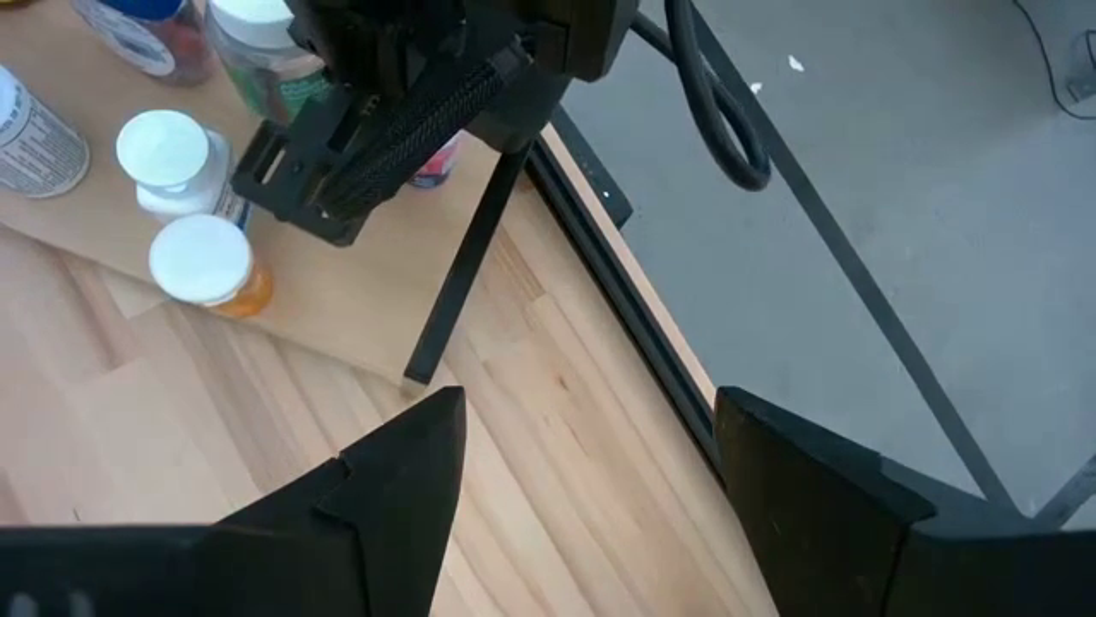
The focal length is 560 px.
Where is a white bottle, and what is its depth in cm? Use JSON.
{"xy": [173, 153], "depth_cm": 26.4}
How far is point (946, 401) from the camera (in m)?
1.553
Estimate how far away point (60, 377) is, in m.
0.343
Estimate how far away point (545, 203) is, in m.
0.444
